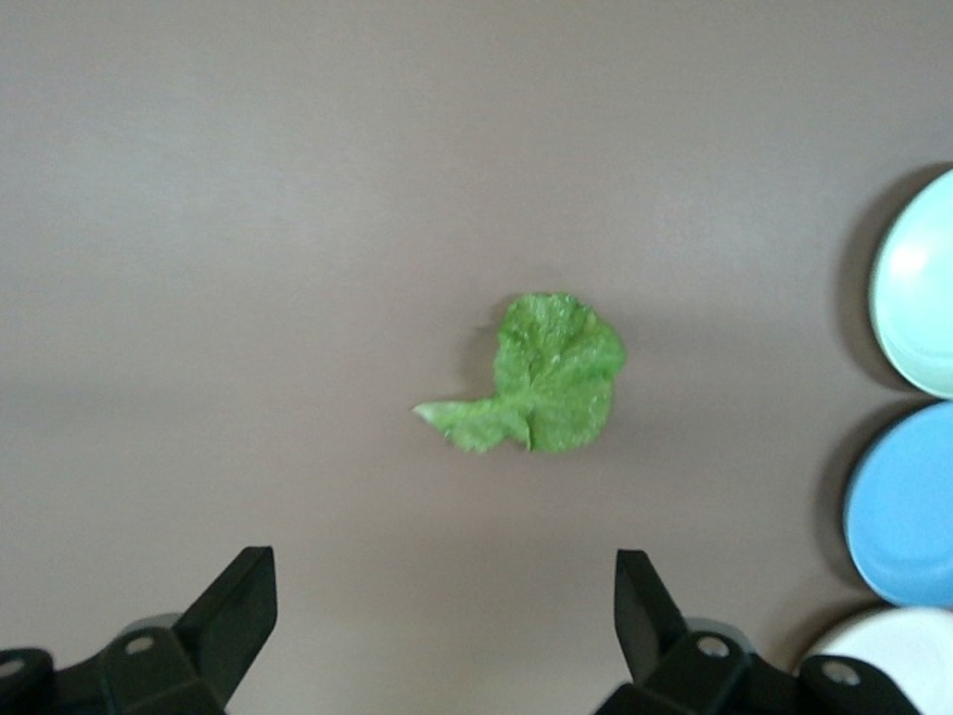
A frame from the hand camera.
> find the forward offset of the lettuce from the fingertips along the gripper's axis
Use cm.
30.2
> Distance and direction, both horizontal and vertical, from the gripper's aim to the lettuce (cm)? Use signs: + is right and up.
[7.3, 4.2]
